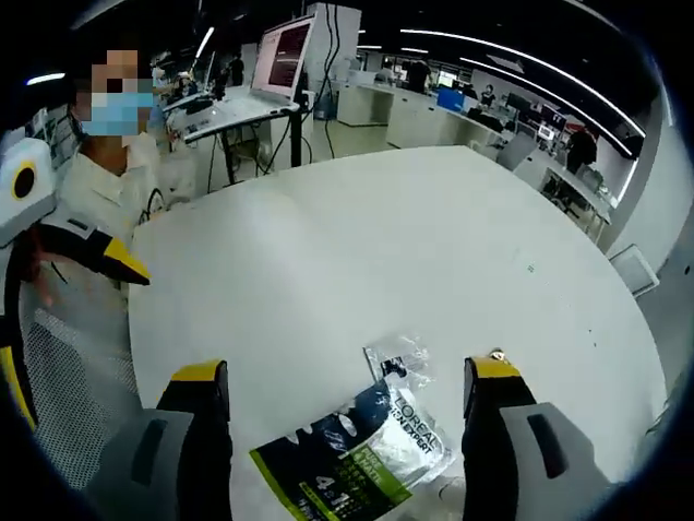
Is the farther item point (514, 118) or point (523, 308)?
point (514, 118)

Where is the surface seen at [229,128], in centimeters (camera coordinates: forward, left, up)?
(37.1, 23.8, 27.0)

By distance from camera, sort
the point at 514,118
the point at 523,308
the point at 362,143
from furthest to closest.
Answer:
the point at 514,118 → the point at 362,143 → the point at 523,308

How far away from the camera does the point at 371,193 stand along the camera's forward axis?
43.1 cm

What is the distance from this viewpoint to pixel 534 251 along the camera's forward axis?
37.5cm

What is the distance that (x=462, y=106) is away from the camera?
1904mm

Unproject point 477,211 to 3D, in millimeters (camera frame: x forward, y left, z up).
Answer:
(444, -288, 108)

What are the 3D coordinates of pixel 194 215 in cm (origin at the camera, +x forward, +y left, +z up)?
(34.4, 27.3, 8.1)

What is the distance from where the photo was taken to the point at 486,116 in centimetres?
171.1

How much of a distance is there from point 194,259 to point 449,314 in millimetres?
351

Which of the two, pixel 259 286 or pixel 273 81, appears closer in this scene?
pixel 259 286

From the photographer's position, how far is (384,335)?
23.7 centimetres

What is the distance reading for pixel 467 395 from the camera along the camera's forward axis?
85 millimetres

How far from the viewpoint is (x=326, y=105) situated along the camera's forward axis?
3.174 metres

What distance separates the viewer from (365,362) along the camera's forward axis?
8.48 inches

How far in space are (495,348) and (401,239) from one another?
0.692 feet

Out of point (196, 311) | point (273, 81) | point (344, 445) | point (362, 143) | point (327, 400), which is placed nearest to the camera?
point (344, 445)

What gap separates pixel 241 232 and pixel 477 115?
2588 mm

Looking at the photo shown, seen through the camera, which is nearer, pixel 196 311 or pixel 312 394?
pixel 312 394

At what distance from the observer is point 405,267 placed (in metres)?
0.309

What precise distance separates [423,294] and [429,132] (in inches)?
98.02

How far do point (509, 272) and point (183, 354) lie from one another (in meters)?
0.479

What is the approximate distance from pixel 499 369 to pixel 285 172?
1.644 feet
